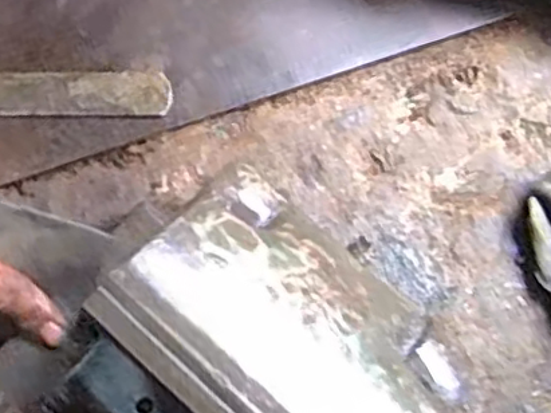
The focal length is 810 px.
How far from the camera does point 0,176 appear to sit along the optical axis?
416 millimetres

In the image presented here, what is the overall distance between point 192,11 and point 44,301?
17.2 cm

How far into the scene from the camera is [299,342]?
0.24 m

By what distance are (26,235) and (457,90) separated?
0.768 feet

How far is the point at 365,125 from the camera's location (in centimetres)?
43.0

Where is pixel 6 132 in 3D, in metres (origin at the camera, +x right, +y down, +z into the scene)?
(-0.139, -0.039, 0.418)

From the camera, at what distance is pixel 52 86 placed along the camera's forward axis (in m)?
0.42

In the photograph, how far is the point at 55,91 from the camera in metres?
0.42

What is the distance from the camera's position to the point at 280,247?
262 mm

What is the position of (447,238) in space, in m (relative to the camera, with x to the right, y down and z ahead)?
(0.089, 0.016, 0.419)

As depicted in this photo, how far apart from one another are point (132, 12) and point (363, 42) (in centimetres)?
12.7

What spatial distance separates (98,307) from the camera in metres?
0.24

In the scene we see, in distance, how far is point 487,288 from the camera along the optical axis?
16.26 inches

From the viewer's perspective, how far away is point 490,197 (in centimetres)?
42.2

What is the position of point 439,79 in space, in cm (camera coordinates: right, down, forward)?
(8.9, -7.0, 43.5)
